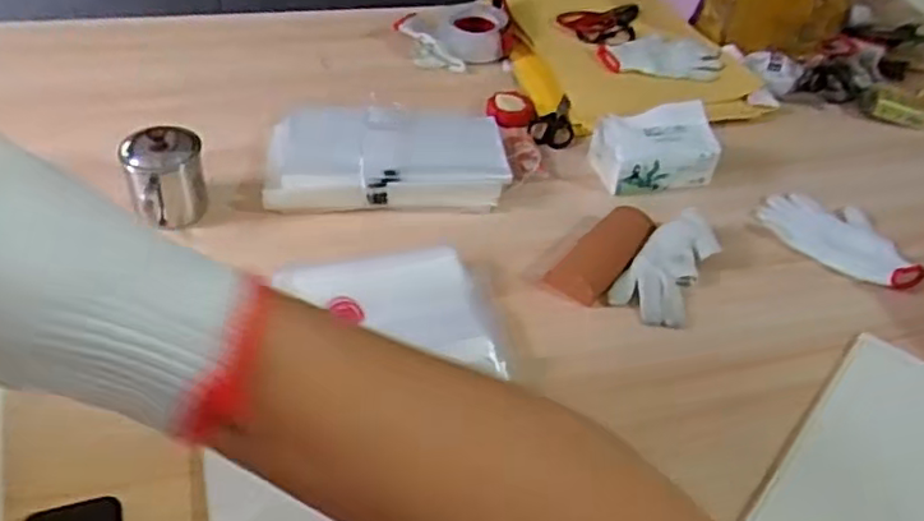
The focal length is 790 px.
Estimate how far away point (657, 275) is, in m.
0.909
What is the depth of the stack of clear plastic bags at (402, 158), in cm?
101.4
